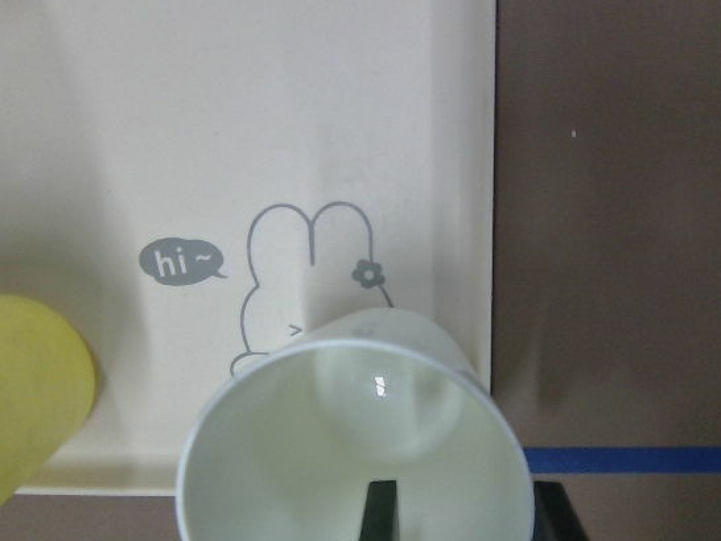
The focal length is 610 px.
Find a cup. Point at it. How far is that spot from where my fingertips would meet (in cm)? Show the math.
Where the fingertips would meet: pixel (473, 517), depth ≈ 16.0 cm
Cup: pixel (377, 397), depth ≈ 21.4 cm
Ahead = object depth − fingertip depth = 21.4 − 16.0 = 5.4 cm
Right of the fingertips ≈ -2.9 cm
Down from the fingertips ≈ -2.3 cm
Total distance = √(ahead² + right² + down²) = √(5.4² + (-2.9)² + (-2.3)²) = 6.5 cm
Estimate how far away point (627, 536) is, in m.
0.224
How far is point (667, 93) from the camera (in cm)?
19.3
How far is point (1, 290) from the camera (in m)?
0.209
